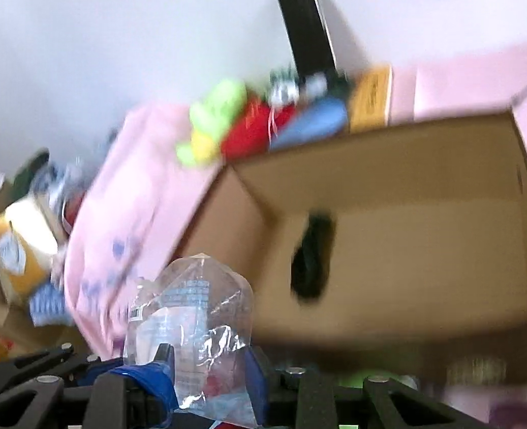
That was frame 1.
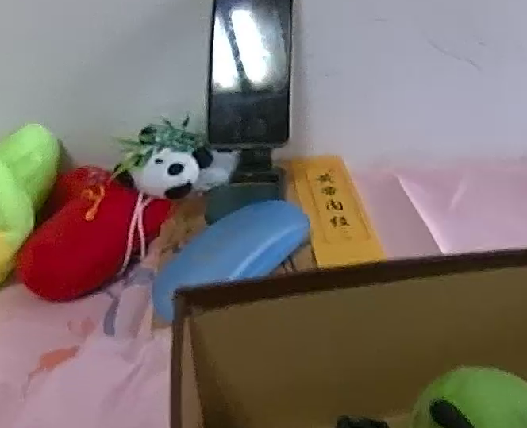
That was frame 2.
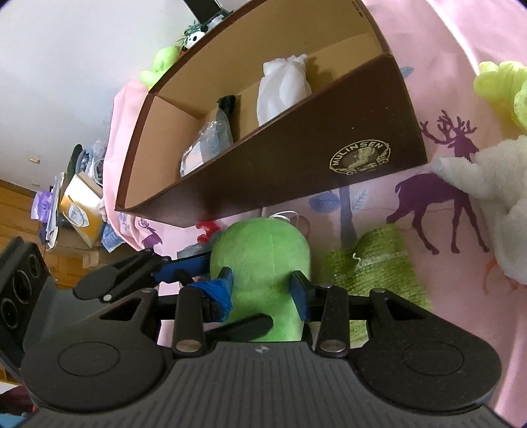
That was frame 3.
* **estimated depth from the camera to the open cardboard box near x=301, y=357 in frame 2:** 29.0 centimeters
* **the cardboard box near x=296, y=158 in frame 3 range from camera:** 14.5 centimeters
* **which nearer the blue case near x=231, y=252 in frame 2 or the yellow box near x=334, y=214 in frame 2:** the blue case
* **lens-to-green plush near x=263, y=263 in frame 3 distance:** 14.2 centimeters
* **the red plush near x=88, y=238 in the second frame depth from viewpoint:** 44.9 centimeters
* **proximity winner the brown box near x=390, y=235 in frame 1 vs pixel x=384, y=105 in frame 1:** the brown box near x=390, y=235 in frame 1
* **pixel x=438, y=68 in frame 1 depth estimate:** 55.7 centimeters
